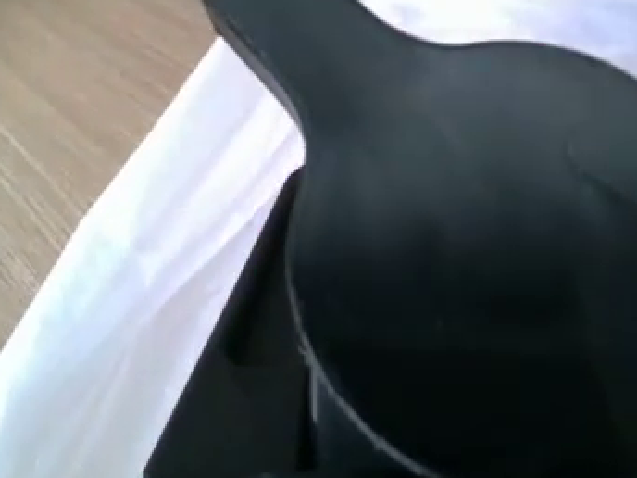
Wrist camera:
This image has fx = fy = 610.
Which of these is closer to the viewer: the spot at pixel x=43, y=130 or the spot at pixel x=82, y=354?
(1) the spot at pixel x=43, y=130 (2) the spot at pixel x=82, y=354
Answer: 2
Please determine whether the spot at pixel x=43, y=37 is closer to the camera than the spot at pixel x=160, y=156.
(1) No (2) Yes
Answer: 1
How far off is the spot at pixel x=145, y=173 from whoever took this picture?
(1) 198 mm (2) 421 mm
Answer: 1
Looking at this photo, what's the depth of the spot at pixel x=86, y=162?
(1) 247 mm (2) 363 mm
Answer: 2
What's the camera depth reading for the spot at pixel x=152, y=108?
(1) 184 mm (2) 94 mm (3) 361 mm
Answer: 3
